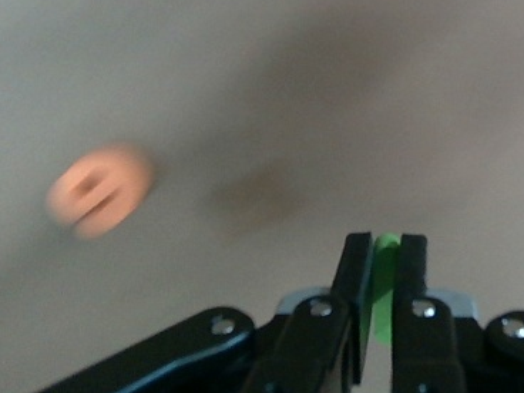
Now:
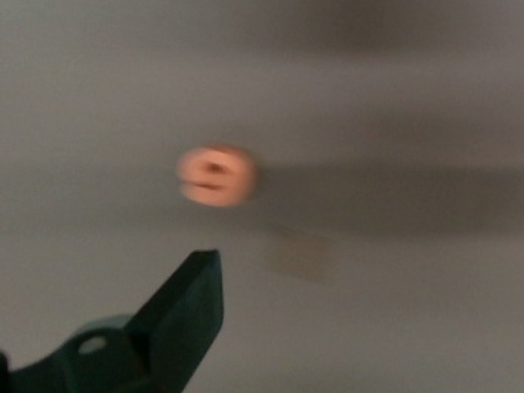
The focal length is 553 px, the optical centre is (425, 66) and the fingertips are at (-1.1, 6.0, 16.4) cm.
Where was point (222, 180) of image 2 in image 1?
[108, 190]
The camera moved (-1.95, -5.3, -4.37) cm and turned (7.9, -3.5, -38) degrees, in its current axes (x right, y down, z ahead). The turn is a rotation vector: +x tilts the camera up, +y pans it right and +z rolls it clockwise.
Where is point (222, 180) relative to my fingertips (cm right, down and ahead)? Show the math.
Match in image 1: (108, 190)
Lens distortion: small
With the camera's turn undone = (108, 190) rotated by (-7.9, 3.5, 38) degrees = (113, 51)
Parallax in y = 51 - 180 = -129 px
Pixels from centre = 51 - 66 = -15 px
Depth = (focal length × move down - pixels from centre × move ahead) / parallax = (553 × (-5.3) - (-15) × (-4.37)) / (-129) = (-2930.9 - 65.55) / (-129) = -2996.45 / (-129) = 23.2 cm
Right of the camera = (x - centre x) × depth / focal length = (222 - 425) × 23.2 / 553 = -8.5 cm
Down from the camera = (y - centre y) × depth / focal length = (180 - 66) × 23.2 / 553 = 4.8 cm
Offset = (right, down, depth) - fingertips = (-8.5, 4.8, 23.2) - (-1.1, 6.0, 16.4) = (-7.4, -1.2, 6.8) cm
Between the fingers? no
